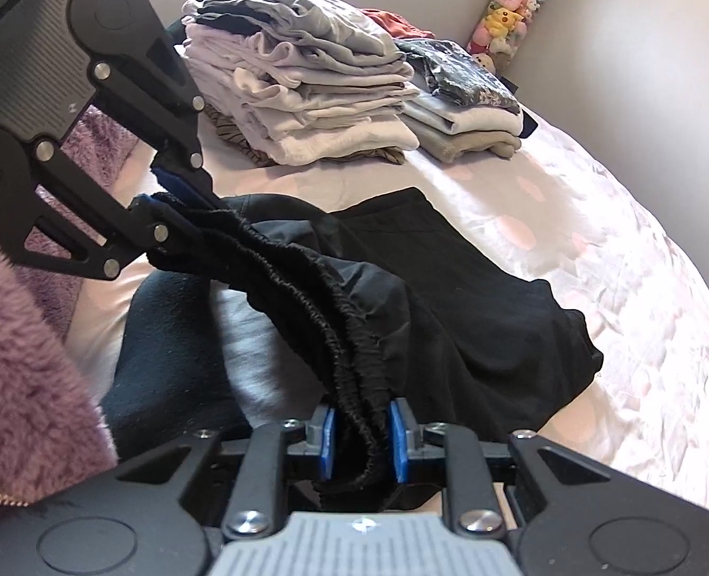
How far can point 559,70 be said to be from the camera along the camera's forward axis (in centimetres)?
171.0

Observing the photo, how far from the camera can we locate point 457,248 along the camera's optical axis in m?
0.415

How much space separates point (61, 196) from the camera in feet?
0.335

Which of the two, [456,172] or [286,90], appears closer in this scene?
[286,90]

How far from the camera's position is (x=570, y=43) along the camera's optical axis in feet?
5.255

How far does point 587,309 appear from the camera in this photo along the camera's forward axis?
48.2 centimetres

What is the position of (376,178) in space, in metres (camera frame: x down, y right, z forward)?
(-0.142, 0.028, 0.500)

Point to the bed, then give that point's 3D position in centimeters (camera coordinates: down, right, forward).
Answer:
[637,285], at (-1.3, 52.8, 60.5)

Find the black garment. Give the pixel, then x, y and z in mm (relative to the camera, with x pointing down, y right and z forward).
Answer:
(478, 285), at (-3, 124, 382)

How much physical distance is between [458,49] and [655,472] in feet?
2.715

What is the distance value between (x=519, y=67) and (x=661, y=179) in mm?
1019

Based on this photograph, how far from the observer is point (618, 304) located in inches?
20.82

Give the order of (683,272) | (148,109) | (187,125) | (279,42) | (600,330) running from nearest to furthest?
(148,109), (187,125), (279,42), (600,330), (683,272)

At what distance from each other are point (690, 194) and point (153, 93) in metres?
2.098

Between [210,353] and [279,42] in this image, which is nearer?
[210,353]

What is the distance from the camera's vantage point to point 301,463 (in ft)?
0.296

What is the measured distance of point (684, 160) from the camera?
4.343 ft

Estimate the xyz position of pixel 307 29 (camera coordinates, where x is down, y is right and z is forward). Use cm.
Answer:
(-27.1, -5.1, 34.9)

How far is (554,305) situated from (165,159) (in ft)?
1.230
